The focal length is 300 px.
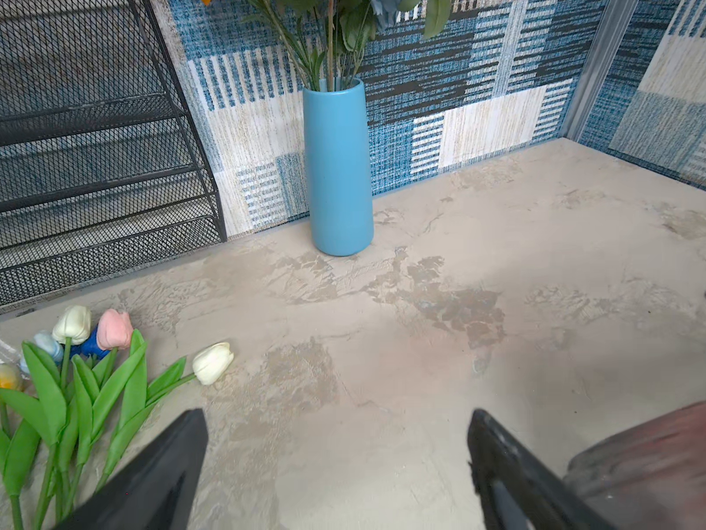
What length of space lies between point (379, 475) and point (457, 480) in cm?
6.6

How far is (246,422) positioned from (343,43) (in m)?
0.408

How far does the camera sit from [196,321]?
387 millimetres

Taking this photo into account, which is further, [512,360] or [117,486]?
[512,360]

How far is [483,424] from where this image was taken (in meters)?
0.092

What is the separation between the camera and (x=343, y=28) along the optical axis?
1.087ft

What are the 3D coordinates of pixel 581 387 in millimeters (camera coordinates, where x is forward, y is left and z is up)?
(314, -225, -113)

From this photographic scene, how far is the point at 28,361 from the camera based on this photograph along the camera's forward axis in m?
0.282

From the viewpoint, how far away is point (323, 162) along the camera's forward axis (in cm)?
36.3

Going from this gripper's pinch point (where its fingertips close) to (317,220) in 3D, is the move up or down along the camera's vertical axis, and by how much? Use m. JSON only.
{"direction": "up", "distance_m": 0.110}

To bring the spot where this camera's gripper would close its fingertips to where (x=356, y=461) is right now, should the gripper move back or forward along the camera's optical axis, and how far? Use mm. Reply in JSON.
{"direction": "forward", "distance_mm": 178}

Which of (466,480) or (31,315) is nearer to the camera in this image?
(466,480)

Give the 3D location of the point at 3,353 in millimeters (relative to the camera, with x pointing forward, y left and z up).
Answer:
(364, 464, -111)

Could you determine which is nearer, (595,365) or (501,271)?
(595,365)

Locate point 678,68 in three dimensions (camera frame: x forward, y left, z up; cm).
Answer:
(55.7, -57.6, 32.6)

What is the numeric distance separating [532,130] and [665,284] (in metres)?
0.437

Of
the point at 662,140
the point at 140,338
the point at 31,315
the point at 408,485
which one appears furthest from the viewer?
the point at 662,140

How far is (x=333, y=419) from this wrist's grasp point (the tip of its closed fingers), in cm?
22.5

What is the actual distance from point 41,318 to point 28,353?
17.4cm

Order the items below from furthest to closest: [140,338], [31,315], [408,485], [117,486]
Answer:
[31,315], [140,338], [408,485], [117,486]

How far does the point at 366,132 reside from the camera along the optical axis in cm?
36.3

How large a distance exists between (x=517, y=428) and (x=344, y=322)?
200 millimetres

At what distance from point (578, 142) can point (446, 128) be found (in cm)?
38.1

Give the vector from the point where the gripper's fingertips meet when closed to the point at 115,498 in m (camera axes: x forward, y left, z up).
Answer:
(-0.037, 0.041, 0.004)

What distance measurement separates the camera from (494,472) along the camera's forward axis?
3.44 inches

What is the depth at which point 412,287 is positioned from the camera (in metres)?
0.412

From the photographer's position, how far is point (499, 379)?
1.055 ft
